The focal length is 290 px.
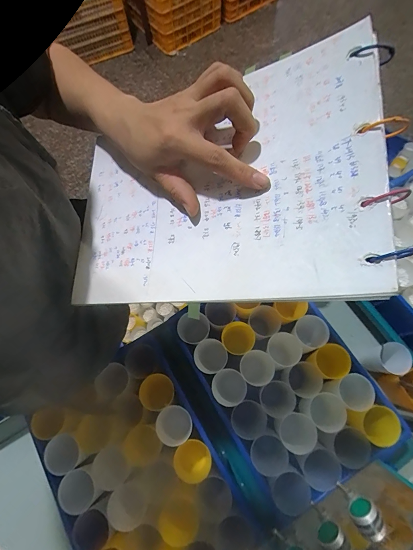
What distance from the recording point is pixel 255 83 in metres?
0.250

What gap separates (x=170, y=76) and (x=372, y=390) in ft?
6.086

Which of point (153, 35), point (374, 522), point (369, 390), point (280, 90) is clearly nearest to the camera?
point (280, 90)

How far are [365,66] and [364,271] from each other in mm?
143

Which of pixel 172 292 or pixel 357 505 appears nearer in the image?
pixel 172 292

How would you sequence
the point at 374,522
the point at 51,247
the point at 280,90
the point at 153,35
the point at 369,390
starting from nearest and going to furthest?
the point at 280,90 < the point at 51,247 < the point at 374,522 < the point at 369,390 < the point at 153,35

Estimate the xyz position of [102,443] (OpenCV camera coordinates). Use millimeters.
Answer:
(-182, 297, 507)

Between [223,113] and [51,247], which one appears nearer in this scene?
[223,113]

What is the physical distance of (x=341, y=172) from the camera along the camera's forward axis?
7.65 inches

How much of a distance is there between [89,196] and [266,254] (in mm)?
227

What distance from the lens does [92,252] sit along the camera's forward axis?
310mm

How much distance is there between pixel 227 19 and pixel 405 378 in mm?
2034

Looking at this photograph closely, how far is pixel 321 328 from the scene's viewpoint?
56.2 cm

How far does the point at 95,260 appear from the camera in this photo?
30.4 cm

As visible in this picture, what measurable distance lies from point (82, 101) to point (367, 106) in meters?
0.269

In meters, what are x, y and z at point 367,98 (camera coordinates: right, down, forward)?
(0.110, -0.120, 0.196)

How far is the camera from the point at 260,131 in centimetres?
23.9

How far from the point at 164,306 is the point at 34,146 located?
873 mm

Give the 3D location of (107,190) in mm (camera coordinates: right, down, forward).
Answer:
(-109, -94, 319)

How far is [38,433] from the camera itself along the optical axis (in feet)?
1.656

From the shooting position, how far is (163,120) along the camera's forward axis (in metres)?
0.238

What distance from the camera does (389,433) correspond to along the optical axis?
1.650 ft

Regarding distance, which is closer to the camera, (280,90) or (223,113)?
(223,113)
